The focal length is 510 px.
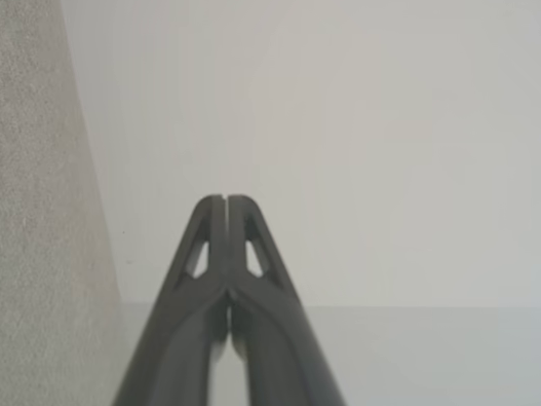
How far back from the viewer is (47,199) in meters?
0.306

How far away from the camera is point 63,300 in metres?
0.338

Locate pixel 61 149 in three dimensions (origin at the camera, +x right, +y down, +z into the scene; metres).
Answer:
(-0.141, -0.035, 0.328)

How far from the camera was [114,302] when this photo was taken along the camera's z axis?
0.488 m

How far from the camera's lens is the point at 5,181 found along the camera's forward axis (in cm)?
24.9

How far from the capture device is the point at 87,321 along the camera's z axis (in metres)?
0.391

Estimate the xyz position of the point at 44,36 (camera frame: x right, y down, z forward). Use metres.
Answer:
(-0.143, -0.104, 0.297)

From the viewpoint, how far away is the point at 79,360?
374 millimetres

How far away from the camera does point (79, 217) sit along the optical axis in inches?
14.68

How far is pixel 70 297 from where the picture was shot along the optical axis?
0.350m

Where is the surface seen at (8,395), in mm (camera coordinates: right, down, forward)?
(-136, 99, 266)

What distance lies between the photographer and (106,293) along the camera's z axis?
454mm
